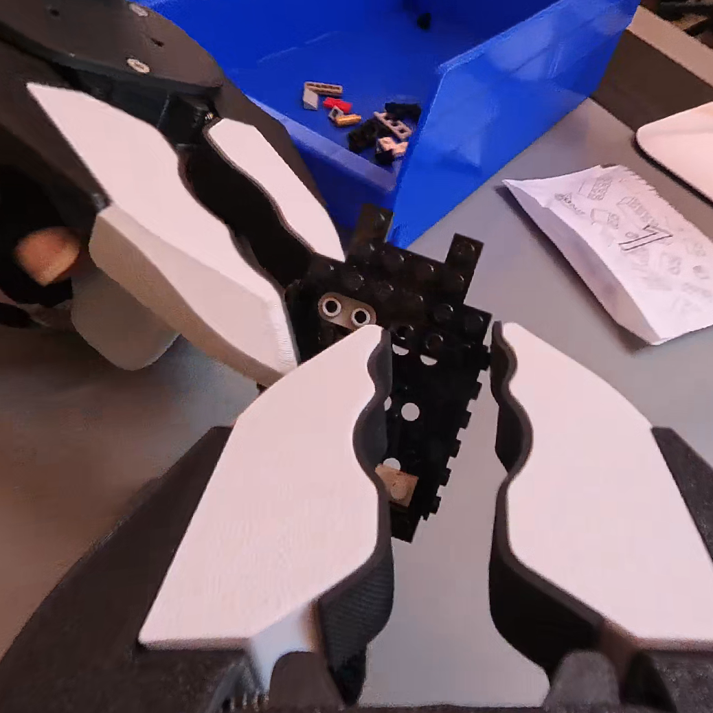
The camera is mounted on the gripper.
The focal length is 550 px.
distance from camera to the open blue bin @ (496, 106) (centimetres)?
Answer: Maybe 26.4 centimetres.
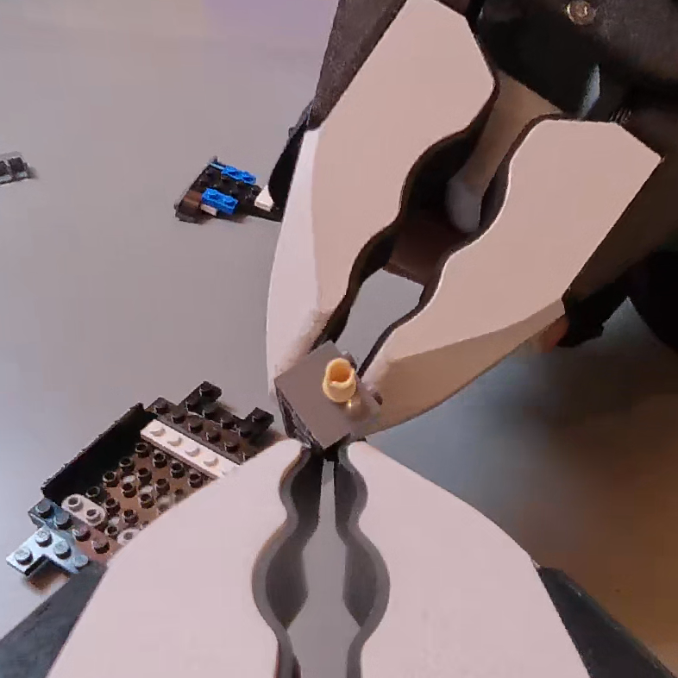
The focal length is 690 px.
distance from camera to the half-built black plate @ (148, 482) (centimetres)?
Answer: Maybe 23.6 centimetres.
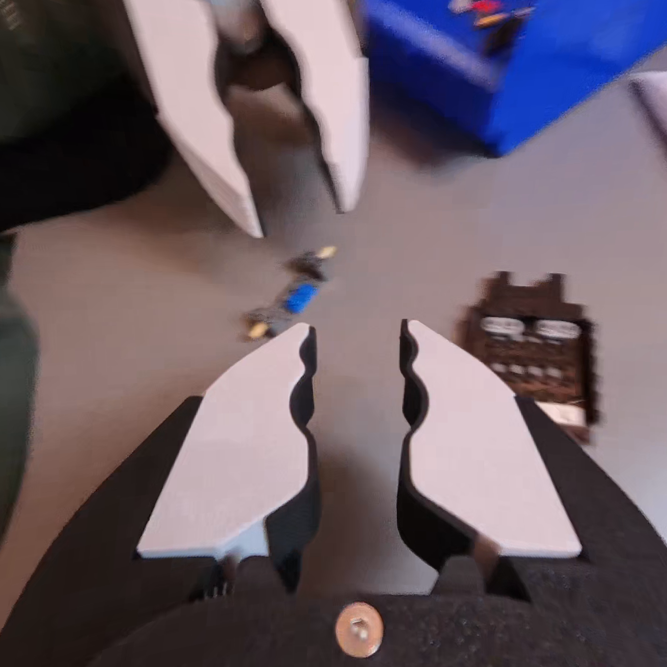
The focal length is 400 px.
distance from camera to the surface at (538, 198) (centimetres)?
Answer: Maybe 21.5 centimetres.
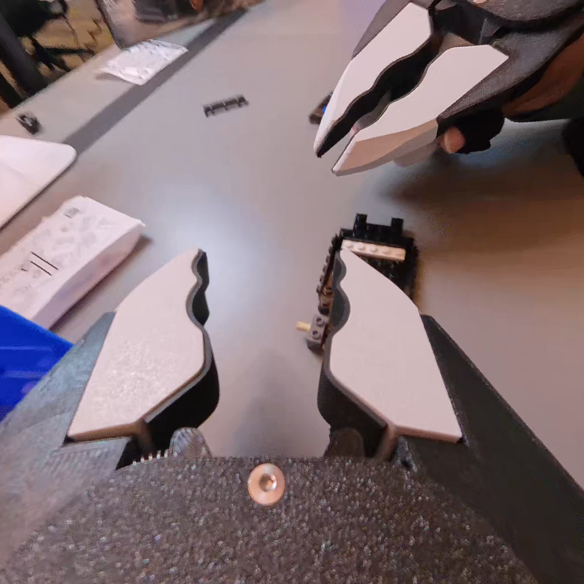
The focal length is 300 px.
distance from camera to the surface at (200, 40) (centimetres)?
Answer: Maybe 43.9 centimetres.
